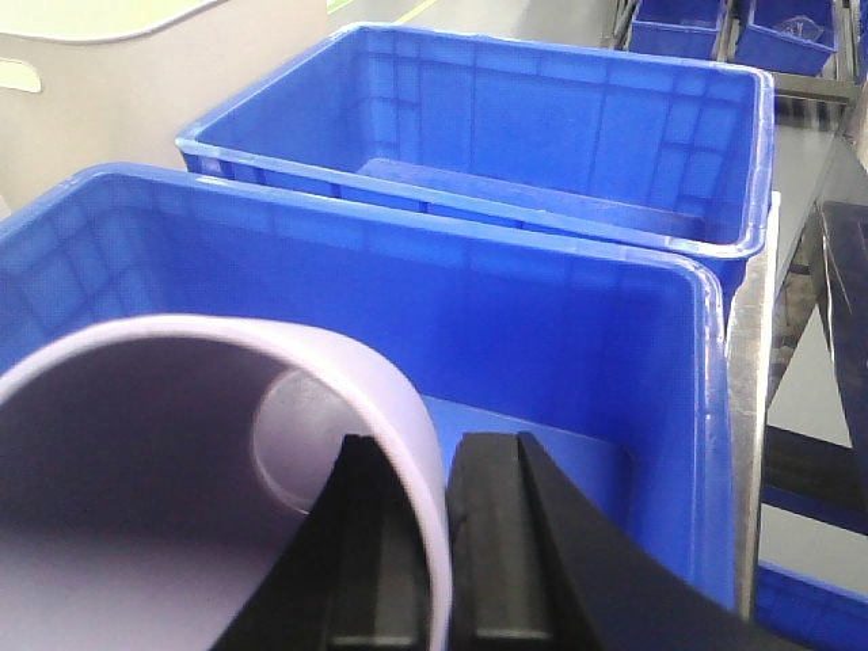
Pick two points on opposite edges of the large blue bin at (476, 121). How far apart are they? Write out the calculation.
True size ≈ 41.5 cm
Edge pixels: (275, 73), (770, 191)
Size in the image = √((770 − 275)² + (191 − 73)²) = 509 px
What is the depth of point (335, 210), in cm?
42.0
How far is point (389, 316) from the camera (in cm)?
46.0
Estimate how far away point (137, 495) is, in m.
0.143
